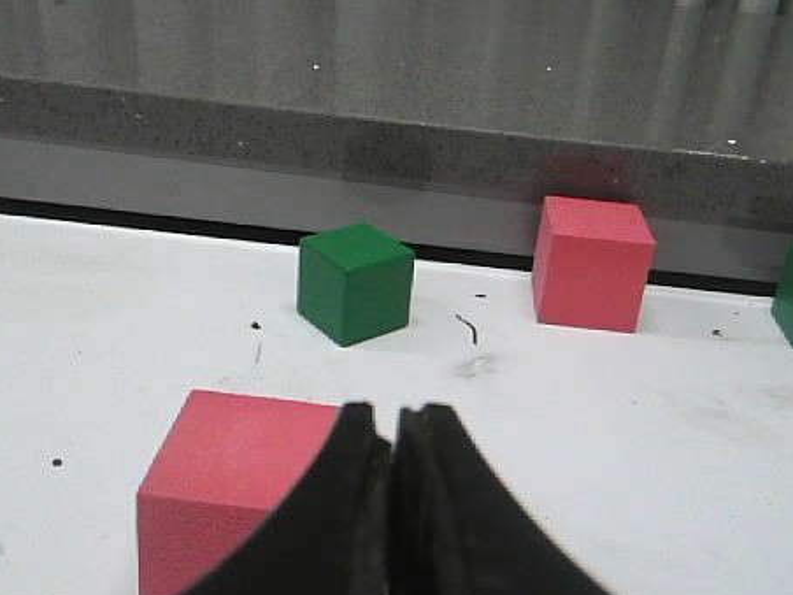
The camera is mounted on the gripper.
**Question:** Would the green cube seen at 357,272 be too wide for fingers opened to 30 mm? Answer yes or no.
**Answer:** Yes

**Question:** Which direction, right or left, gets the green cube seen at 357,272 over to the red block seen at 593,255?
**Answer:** Right

